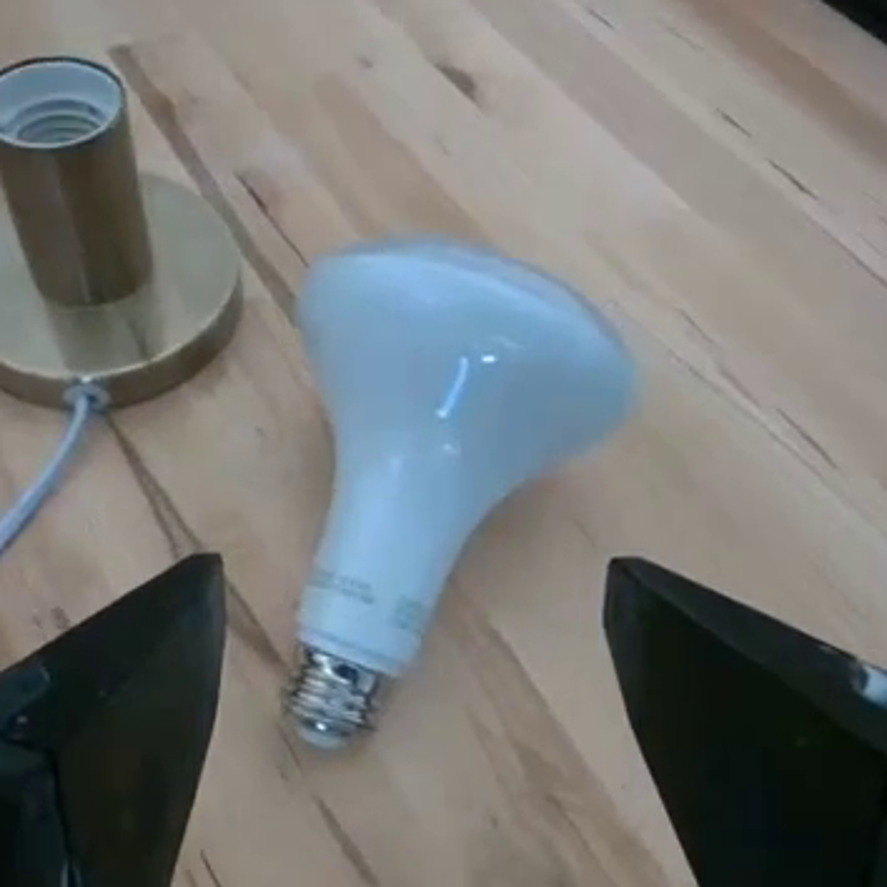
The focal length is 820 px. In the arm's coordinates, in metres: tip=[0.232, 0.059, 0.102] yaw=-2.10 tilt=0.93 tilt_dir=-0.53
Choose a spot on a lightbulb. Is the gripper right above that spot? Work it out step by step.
Lightbulb: at (472, 364)
Where the gripper would land: (386, 766)
Error right in the image ≈ 0.018 m
Error up in the image ≈ 0.074 m
Image right, in the arm's axes = (cos(yaw), sin(yaw)) = (cos(-2.10), sin(-2.10)) = (-0.505, -0.863)
Image up, in the arm's axes = (-sin(yaw), cos(yaw)) = (0.863, -0.505)
Move = error right × image right + error up × image up = 0.018 × (-0.505, -0.863) + 0.074 × (0.863, -0.505) = (0.055, -0.053) m
New position = tip + move = (0.232, 0.059) + (0.055, -0.053) = (0.287, 0.006) m
Length of the move = √(0.055² + (-0.053)²) = 0.076 m
Lined up (within 0.02 m)? 0.076 ≥ 0.02, so no
